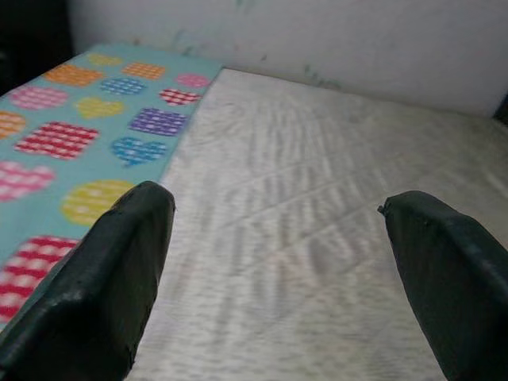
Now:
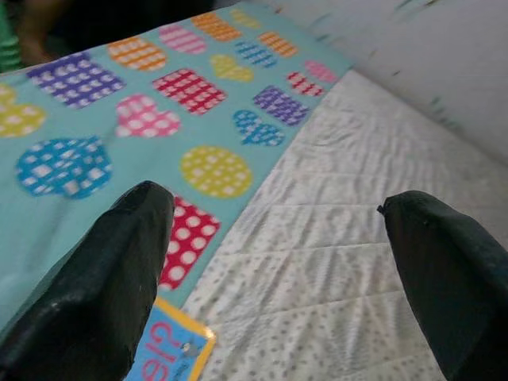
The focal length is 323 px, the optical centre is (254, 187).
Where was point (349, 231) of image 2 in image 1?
[250, 203]
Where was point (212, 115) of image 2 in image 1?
[87, 154]
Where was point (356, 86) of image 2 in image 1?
[232, 81]
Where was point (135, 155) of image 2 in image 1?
[6, 219]
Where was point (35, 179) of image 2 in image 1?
out of view
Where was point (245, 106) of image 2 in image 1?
[121, 134]
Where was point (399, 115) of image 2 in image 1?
[279, 92]
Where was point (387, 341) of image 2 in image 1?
[307, 281]
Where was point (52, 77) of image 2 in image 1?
out of view
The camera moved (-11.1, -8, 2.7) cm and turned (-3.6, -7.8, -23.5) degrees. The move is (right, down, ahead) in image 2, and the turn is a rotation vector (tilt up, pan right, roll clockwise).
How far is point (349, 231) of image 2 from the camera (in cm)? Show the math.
In image 1: (250, 203)
Lens distortion: small
With the camera's turn undone = (250, 203) rotated by (3.6, 7.8, 23.5) degrees = (291, 189)
Disparity in x = 291 - 349 = -58 px
Pixels from centre = 291 - 254 = 37 px
Depth = (focal length · move right - pixels from centre · move ahead) / disparity = (323 · (-11.1) - 37 · 2.7) / (-58) = (-3585.3 - 99.9) / (-58) = -3685.2 / (-58) = 63.5 cm
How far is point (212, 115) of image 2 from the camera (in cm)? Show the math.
In image 1: (87, 154)
Lens distortion: small
With the camera's turn undone = (87, 154) rotated by (3.6, 7.8, 23.5) degrees = (166, 83)
Disparity in x = 166 - 212 = -46 px
Pixels from centre = 166 - 254 = -88 px
Depth = (focal length · move right - pixels from centre · move ahead) / disparity = (323 · (-11.1) - (-88) · 2.7) / (-46) = (-3585.3 - (-237.6)) / (-46) = -3347.7 / (-46) = 72.8 cm
